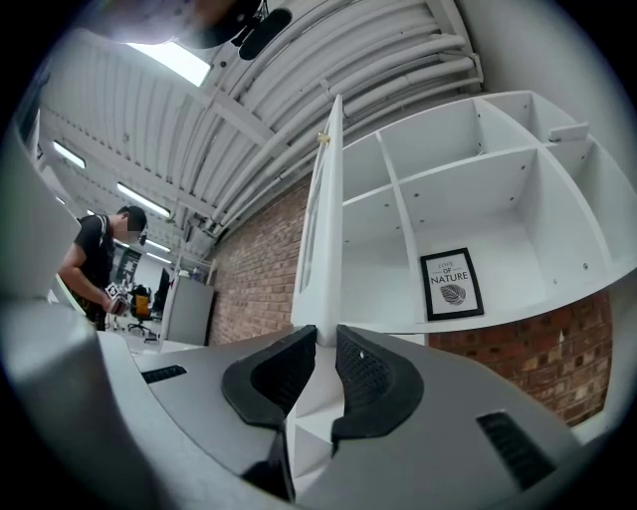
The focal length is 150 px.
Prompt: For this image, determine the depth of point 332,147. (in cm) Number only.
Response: 16.8

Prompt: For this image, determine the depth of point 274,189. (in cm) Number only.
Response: 154.3

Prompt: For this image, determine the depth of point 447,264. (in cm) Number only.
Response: 37.4

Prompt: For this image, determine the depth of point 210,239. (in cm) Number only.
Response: 269.0

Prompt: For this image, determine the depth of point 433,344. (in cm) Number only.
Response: 36.9

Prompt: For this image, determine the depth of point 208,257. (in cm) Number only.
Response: 334.3

